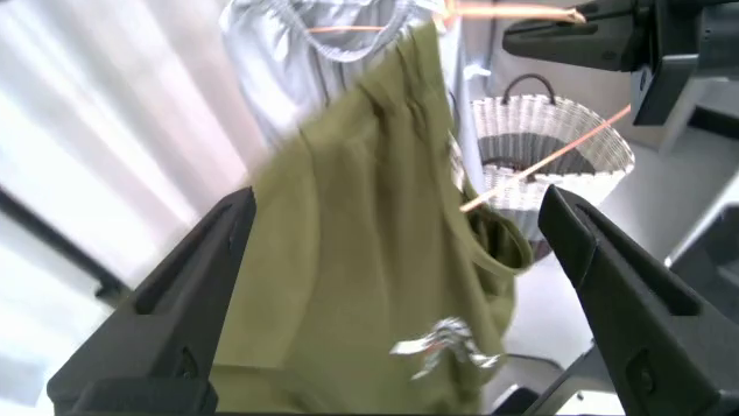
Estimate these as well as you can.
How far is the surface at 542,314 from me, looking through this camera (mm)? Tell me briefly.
The camera is separated from the surface at 542,314 by 1173 millimetres.
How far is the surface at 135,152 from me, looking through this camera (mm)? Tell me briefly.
The camera is separated from the surface at 135,152 by 1108 millimetres.
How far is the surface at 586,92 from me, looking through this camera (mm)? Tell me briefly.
The camera is separated from the surface at 586,92 by 1591 millimetres.
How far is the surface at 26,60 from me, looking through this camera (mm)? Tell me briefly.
The camera is separated from the surface at 26,60 by 841 millimetres.
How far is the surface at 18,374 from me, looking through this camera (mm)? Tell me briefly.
The camera is separated from the surface at 18,374 by 1163 millimetres.
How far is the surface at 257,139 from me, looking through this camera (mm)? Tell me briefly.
The camera is separated from the surface at 257,139 by 1365 millimetres.
